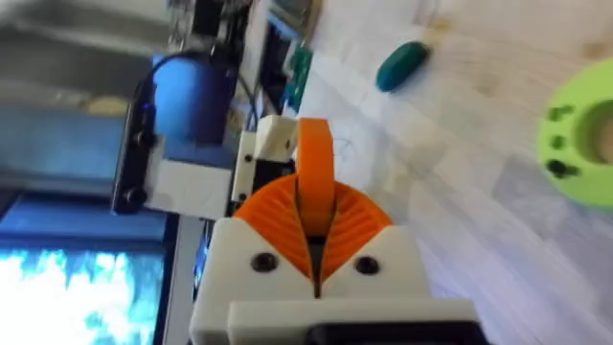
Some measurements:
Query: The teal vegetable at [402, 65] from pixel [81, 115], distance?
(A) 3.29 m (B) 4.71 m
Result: A
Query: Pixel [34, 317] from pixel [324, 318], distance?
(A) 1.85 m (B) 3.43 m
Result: B
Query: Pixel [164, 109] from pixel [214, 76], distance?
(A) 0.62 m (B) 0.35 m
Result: B
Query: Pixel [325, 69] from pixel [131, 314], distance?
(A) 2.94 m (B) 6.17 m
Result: A
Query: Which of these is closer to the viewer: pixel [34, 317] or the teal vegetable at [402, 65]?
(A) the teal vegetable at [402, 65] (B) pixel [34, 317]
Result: A
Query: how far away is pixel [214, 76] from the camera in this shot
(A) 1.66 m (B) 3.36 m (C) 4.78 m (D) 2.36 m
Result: A
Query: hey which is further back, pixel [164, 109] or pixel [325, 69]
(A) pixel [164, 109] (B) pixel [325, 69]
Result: A
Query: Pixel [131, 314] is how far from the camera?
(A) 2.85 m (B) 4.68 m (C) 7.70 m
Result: A
